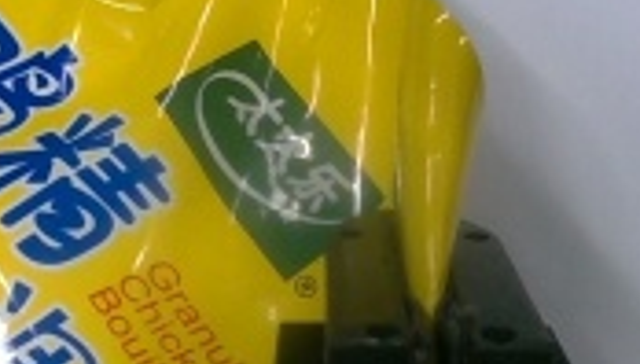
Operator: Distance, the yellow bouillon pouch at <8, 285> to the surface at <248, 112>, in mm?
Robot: Approximately 39 millimeters
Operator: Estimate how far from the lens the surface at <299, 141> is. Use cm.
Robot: Approximately 9.6 centimeters
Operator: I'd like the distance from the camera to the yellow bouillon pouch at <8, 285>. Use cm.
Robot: Approximately 10.2 centimeters
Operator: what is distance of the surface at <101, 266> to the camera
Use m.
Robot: Approximately 0.087 meters
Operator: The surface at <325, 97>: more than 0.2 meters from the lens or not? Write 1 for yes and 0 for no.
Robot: 0
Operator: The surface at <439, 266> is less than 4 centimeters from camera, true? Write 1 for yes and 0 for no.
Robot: 0
